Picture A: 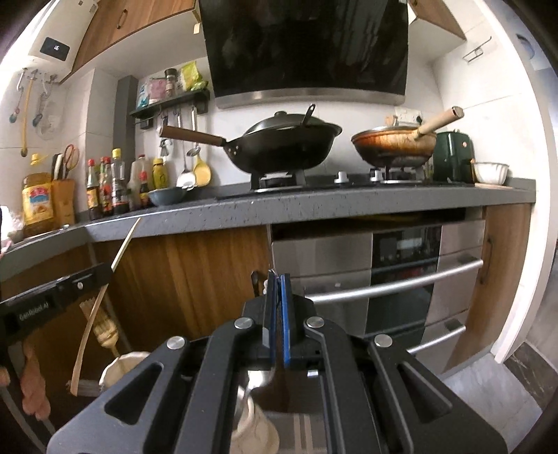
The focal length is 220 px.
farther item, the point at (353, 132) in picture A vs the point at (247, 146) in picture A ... The point at (353, 132) in picture A
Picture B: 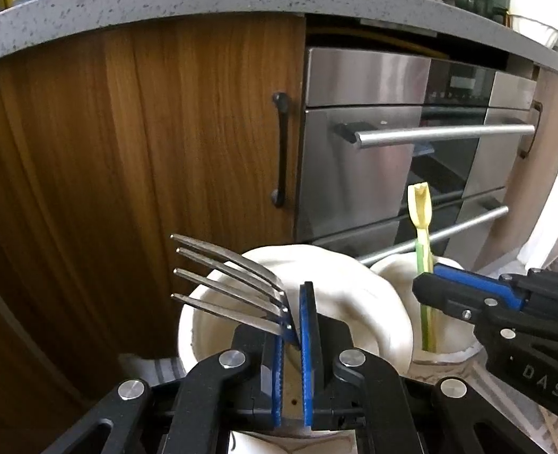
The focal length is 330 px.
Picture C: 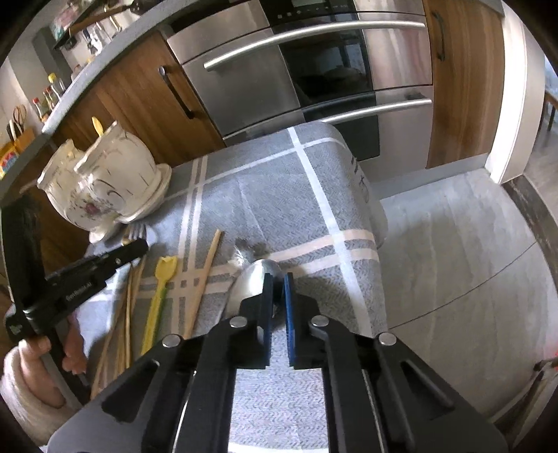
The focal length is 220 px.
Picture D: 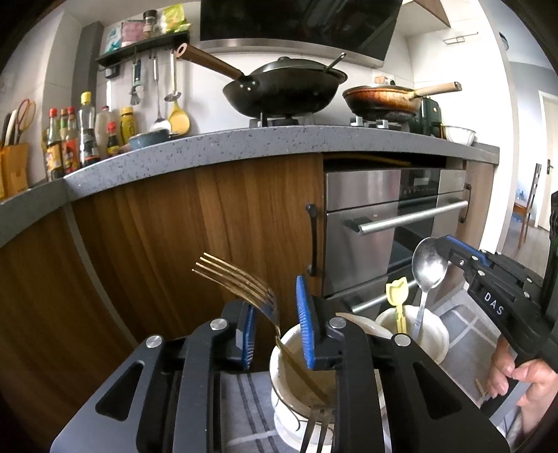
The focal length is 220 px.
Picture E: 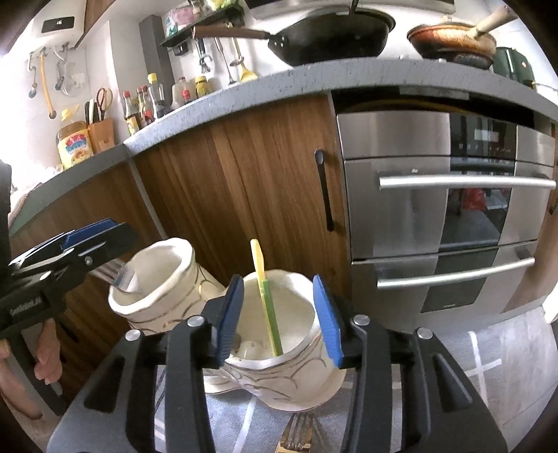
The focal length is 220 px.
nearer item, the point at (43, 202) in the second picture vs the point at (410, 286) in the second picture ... The point at (410, 286) in the second picture
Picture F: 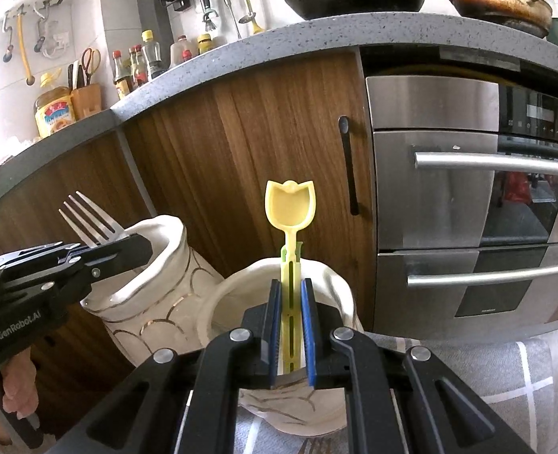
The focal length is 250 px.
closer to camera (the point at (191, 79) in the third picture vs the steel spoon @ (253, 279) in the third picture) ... The steel spoon @ (253, 279) in the third picture
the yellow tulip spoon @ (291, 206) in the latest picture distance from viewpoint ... 12.2 cm
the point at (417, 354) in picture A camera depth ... 45.4 cm
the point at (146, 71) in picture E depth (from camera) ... 68.9 cm
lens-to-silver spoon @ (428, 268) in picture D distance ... 17.1 cm
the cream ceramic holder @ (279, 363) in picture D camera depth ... 11.5 cm
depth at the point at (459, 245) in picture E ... 33.7 cm
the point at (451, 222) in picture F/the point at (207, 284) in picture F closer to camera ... The point at (207, 284) in picture F
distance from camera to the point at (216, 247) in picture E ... 51.1 cm
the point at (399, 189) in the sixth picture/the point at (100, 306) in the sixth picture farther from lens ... The point at (399, 189) in the sixth picture
